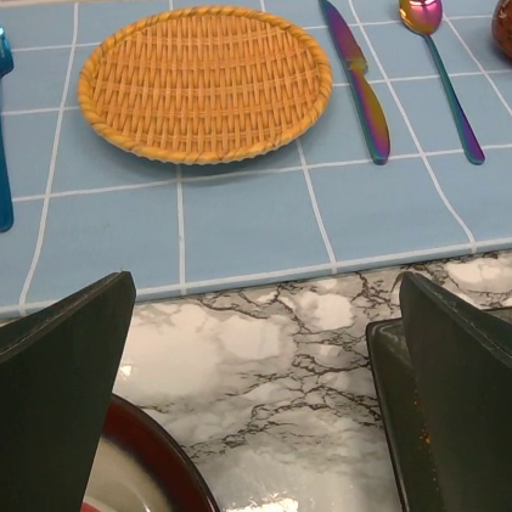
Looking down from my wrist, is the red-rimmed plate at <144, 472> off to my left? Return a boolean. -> true
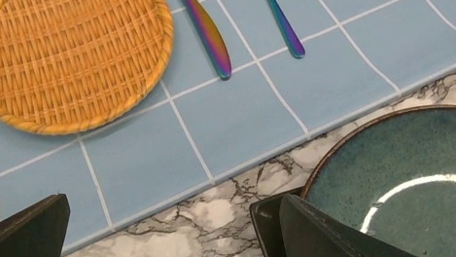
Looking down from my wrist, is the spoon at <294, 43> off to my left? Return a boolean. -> false
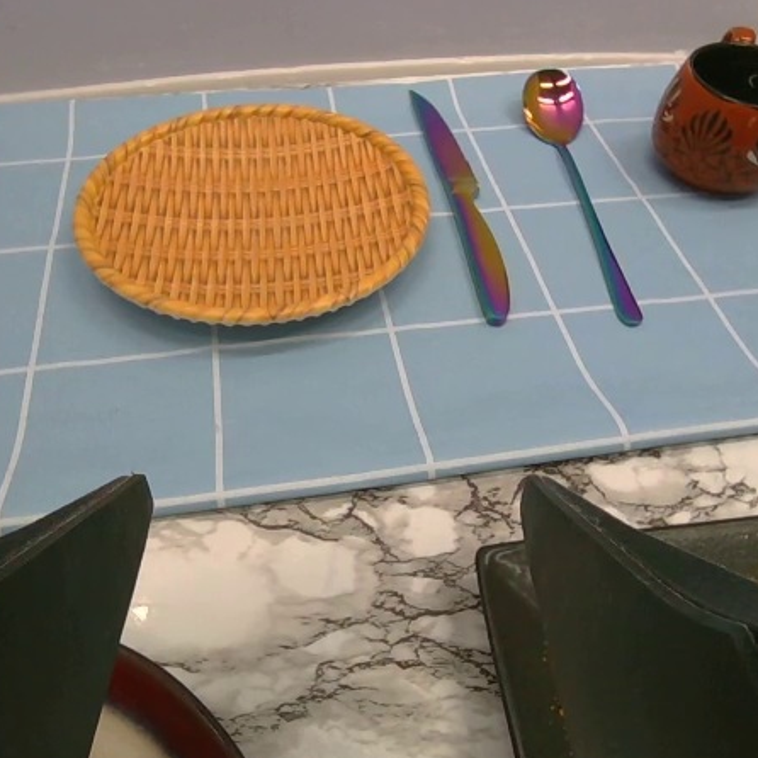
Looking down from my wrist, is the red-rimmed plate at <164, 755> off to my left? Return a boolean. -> true
